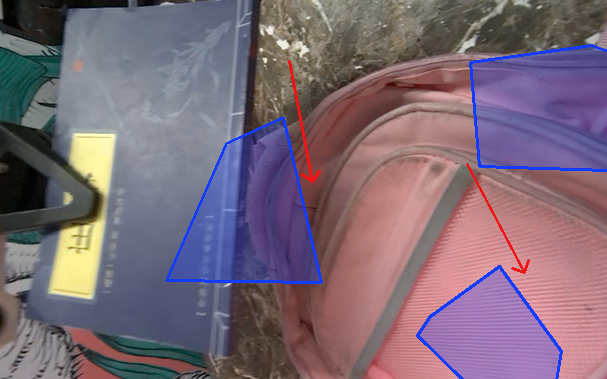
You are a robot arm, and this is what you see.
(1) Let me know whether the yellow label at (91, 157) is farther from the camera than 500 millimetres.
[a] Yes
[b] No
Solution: [b] No
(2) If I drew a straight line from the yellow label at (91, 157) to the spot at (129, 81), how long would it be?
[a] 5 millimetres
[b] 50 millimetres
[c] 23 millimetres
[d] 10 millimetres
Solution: [b] 50 millimetres
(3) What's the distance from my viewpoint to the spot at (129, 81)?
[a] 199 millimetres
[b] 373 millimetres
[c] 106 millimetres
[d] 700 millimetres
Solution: [a] 199 millimetres
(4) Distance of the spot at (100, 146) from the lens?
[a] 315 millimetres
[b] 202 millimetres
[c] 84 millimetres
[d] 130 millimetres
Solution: [b] 202 millimetres
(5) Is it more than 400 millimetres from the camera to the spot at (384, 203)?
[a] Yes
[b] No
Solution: [b] No
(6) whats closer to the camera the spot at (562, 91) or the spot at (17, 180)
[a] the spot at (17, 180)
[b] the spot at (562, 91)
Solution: [b] the spot at (562, 91)
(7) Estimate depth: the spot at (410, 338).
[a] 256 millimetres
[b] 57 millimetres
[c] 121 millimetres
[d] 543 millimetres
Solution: [a] 256 millimetres
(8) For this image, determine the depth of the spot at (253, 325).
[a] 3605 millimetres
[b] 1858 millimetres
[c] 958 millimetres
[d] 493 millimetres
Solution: [d] 493 millimetres
